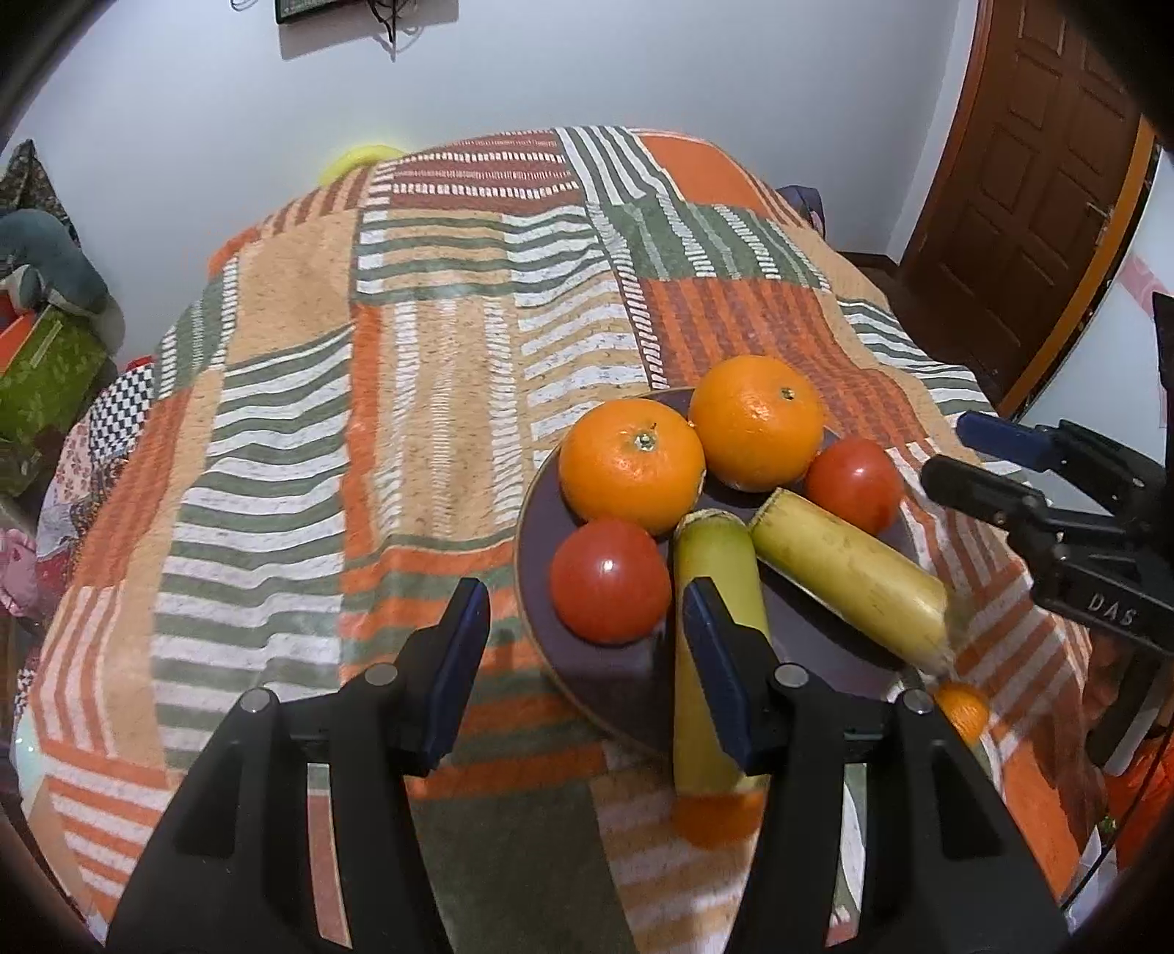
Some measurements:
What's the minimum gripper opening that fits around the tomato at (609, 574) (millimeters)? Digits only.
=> 43
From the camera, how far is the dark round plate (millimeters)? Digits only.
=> 156
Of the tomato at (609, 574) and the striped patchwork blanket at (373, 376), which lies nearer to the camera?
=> tomato
